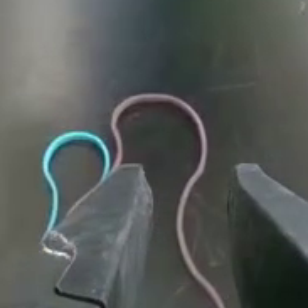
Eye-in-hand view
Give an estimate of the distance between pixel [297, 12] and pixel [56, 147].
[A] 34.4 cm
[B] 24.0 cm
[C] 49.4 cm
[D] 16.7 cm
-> [D]
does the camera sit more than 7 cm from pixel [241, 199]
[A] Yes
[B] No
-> [A]
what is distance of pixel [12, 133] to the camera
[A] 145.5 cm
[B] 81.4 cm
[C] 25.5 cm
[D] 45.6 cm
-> [C]
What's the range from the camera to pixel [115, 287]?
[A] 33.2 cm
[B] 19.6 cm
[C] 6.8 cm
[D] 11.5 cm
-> [C]
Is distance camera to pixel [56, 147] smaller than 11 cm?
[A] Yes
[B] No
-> [B]
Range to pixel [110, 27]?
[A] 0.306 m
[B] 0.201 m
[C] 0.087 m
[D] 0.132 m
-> [A]
